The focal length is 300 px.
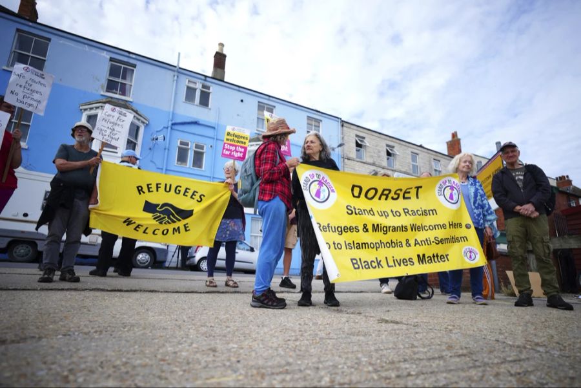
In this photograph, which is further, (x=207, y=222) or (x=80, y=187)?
(x=207, y=222)

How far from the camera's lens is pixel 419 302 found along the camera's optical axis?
361 centimetres

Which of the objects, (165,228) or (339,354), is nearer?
(339,354)

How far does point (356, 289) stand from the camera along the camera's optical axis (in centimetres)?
510

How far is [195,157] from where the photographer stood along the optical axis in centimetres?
1647

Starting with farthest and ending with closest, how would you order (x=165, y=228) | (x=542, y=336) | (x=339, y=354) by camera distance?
1. (x=165, y=228)
2. (x=542, y=336)
3. (x=339, y=354)

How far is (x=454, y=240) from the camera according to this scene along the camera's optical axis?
3.64m

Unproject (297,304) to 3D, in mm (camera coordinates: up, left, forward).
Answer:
(-1086, -73, 2953)

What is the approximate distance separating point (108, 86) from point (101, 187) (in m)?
14.0

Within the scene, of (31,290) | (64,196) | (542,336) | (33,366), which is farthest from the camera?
(64,196)

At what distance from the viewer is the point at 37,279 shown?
3492 millimetres

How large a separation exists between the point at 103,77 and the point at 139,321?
1716cm

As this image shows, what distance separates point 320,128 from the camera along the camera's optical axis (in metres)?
20.4

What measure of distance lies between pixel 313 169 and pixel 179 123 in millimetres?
14783

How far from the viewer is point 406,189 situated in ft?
12.1

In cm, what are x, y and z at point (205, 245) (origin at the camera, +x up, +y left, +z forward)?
(-75, 124, 436)

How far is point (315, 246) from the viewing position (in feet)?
10.1

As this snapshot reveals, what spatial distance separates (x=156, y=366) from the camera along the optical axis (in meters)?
1.06

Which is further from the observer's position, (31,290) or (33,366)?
(31,290)

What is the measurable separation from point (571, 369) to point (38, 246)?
12.6 m

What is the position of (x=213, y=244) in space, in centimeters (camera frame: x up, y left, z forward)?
(-73, 111, 432)

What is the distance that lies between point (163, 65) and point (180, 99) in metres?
2.05

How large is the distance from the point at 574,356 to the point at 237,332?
1.65m
